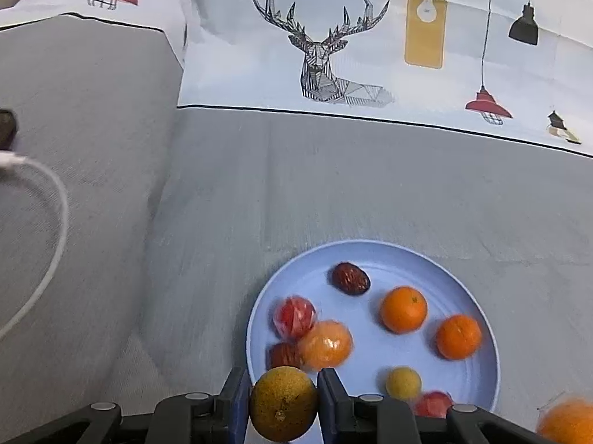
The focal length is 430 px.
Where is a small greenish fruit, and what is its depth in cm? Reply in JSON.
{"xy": [282, 405], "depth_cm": 12.8}
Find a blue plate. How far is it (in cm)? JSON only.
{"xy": [449, 281], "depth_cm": 34.6}
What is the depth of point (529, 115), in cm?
54.8
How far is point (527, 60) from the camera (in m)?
0.533
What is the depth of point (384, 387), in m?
0.308
